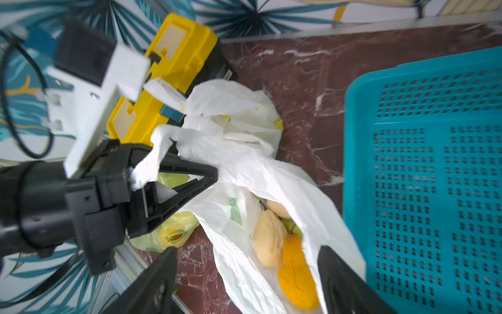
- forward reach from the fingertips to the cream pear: 11cm
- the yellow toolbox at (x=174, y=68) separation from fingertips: 41cm
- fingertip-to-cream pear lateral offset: right 3cm
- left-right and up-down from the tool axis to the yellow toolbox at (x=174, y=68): left 16cm / up 7cm
